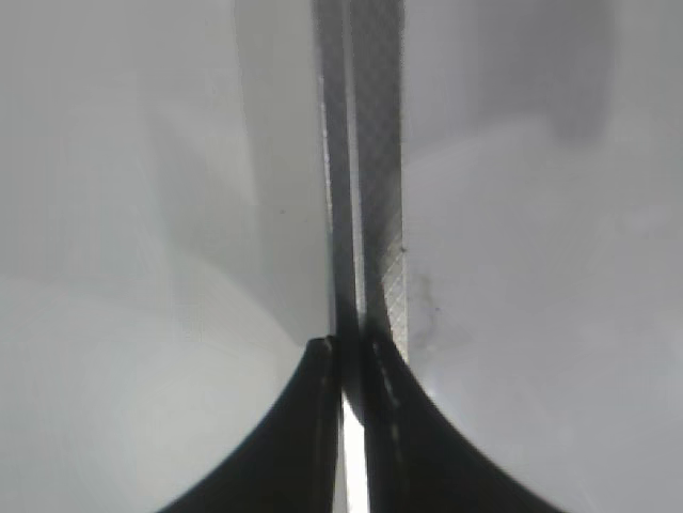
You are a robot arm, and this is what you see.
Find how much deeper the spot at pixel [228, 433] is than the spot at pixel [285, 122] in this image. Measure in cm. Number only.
2.2
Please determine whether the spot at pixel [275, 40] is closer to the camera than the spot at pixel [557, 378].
Yes
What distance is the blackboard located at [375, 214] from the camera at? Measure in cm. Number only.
12.2
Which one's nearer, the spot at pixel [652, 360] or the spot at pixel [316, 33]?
spot at pixel [316, 33]
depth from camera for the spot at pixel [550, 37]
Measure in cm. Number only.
11.2
